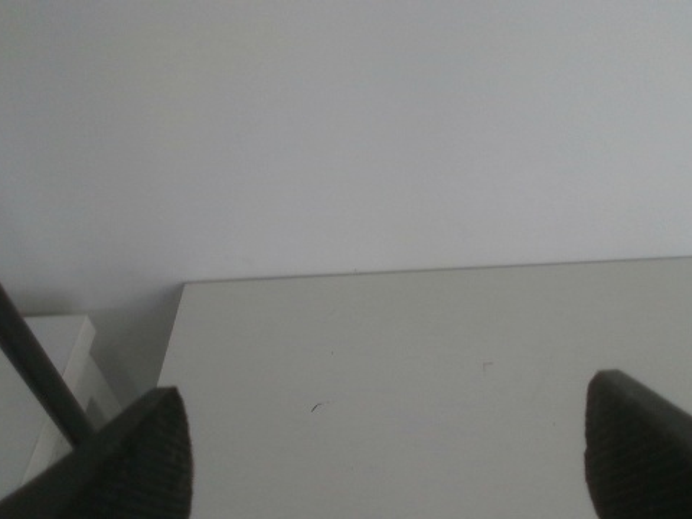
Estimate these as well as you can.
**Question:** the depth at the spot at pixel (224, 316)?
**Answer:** 63.9cm

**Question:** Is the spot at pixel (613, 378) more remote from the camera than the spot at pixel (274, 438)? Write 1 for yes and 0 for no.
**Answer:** 0

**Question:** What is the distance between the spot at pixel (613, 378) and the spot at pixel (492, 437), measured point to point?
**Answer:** 43.0cm

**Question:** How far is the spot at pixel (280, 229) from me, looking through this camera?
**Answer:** 61.6cm

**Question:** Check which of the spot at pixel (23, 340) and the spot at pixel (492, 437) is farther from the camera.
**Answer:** the spot at pixel (492, 437)

